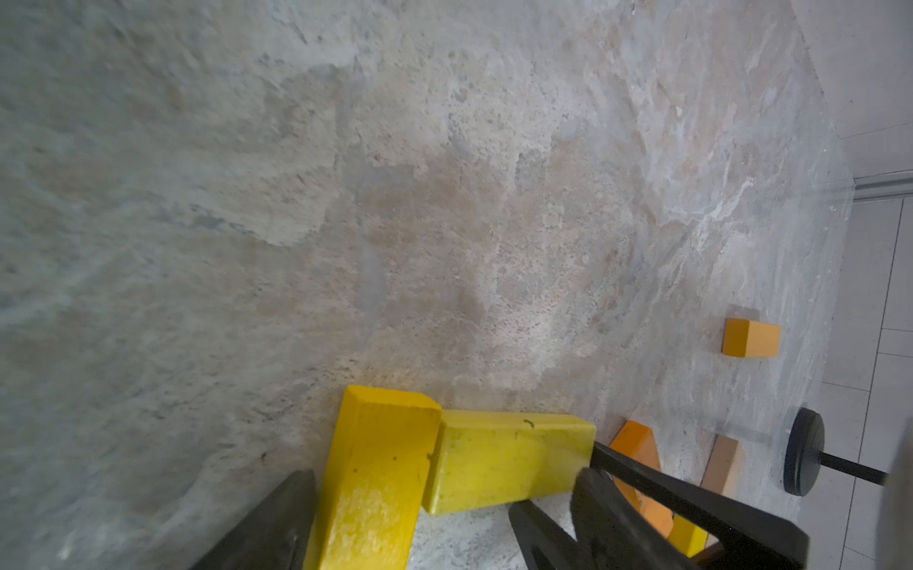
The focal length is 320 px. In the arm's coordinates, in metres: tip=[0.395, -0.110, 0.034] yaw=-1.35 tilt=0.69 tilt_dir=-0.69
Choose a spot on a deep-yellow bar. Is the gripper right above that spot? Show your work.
Deep-yellow bar: pixel (370, 474)
Spot straight below the gripper: (438, 474)
Offset right in the picture ≈ -0.020 m
Offset up in the picture ≈ 0.007 m
Picture right, in the arm's axes = (cos(yaw), sin(yaw)) = (cos(-1.35), sin(-1.35)) = (0.219, -0.976)
Picture up, in the arm's axes = (-sin(yaw), cos(yaw)) = (0.976, 0.219)
Move = offset right · picture right + offset up · picture up = -0.020 · (0.219, -0.976) + 0.007 · (0.976, 0.219) = (0.002, 0.021) m
Target = tip + move = (0.395, -0.110) + (0.002, 0.021) = (0.397, -0.089) m
Distance to move = √(0.002² + 0.021²) = 0.021 m
Lined up (within 0.02 m)? 0.021 ≥ 0.02, so no
